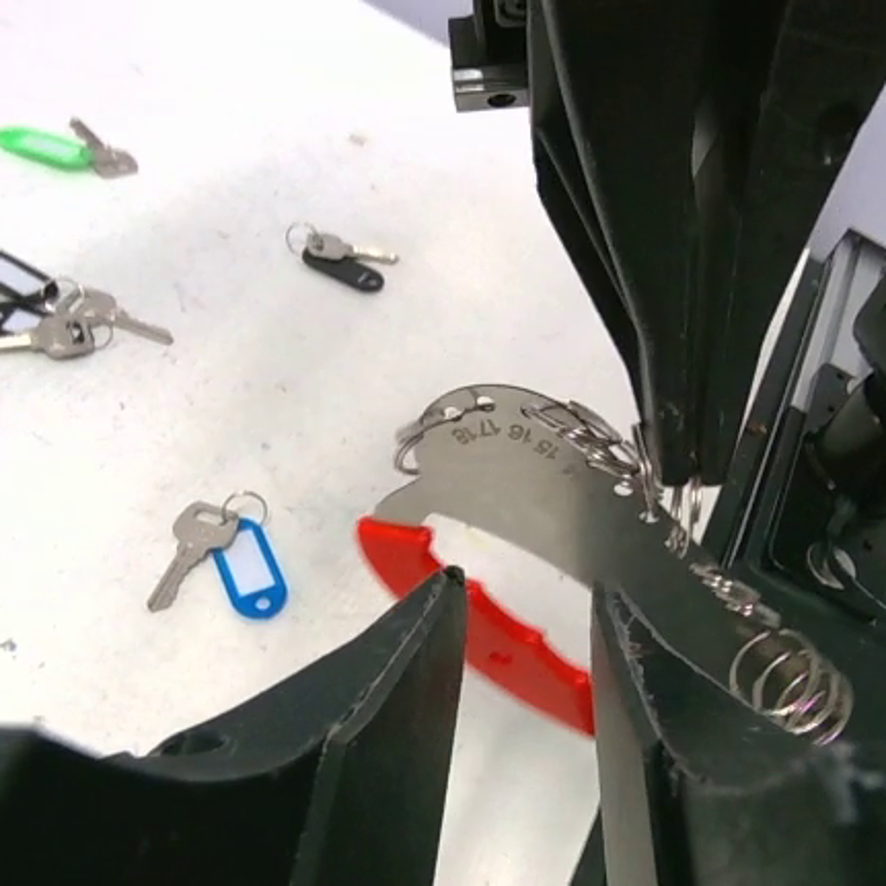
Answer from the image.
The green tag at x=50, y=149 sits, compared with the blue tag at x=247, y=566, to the left in the photo.
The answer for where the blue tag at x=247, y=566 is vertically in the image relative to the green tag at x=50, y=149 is down.
